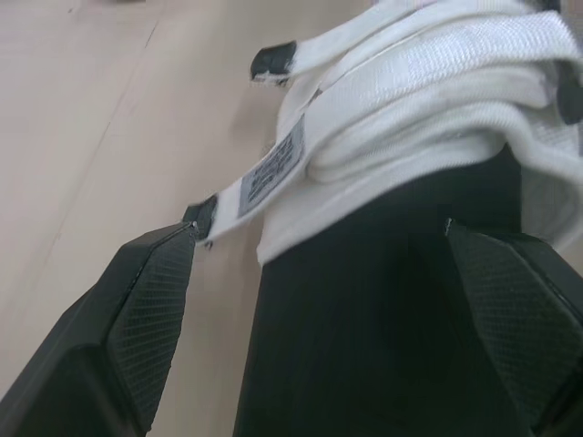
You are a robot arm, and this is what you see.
depth to the spot at <563, 305>: 2.3 inches
measured depth of the spot at <101, 306>: 2.4 inches
3D dist the spot at <343, 26> to the spot at <101, 306>: 5.3 inches
estimated depth of the spot at <488, 259>: 3.1 inches
the spot at <309, 117> camera range: 4.5 inches
